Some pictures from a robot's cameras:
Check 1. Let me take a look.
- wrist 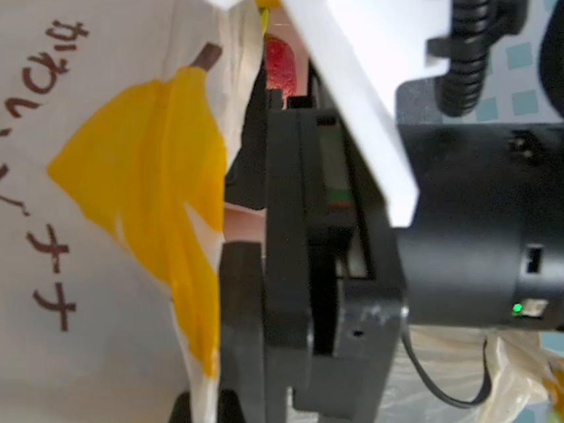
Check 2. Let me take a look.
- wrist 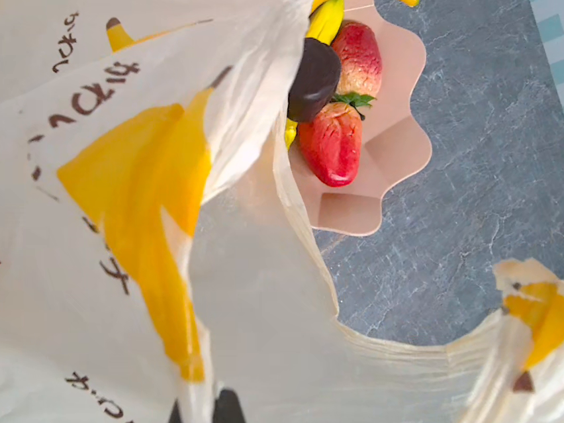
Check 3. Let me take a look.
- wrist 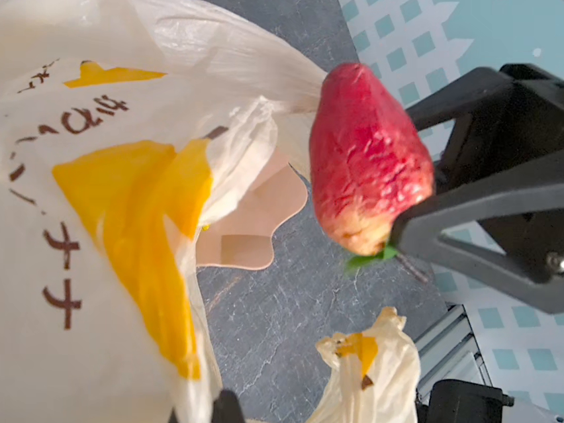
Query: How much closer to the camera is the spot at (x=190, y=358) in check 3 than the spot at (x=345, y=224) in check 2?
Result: 29.9 centimeters
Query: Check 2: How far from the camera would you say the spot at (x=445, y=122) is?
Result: 54.3 centimeters
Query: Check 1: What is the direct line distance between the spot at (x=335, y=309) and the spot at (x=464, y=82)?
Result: 6.2 centimeters
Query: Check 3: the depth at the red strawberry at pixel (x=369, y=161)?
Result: 17.0 centimeters
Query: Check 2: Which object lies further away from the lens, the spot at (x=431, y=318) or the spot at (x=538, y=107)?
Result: the spot at (x=538, y=107)
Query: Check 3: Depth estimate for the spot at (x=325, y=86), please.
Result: 18.5 centimeters
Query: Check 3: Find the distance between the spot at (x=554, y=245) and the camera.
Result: 18.8 centimeters
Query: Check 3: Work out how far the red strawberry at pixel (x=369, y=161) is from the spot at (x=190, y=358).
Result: 10.8 centimeters
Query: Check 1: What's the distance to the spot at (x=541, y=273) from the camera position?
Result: 12.5 centimeters
